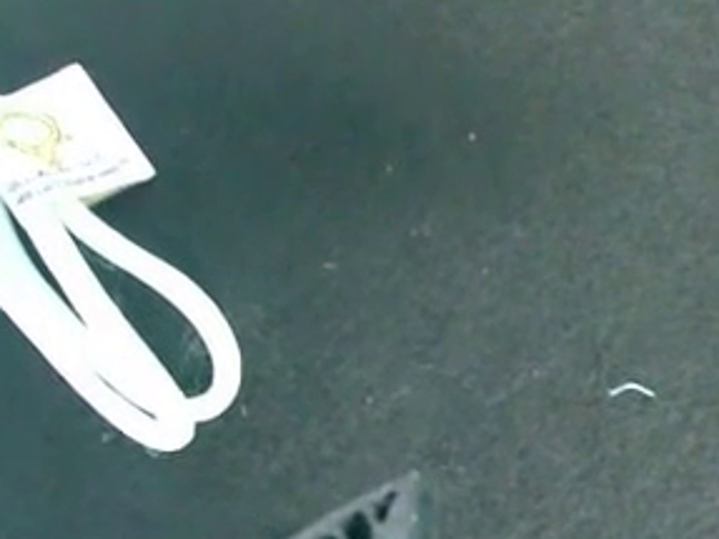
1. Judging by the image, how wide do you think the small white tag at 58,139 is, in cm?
For the small white tag at 58,139, the width is 2.8 centimeters.
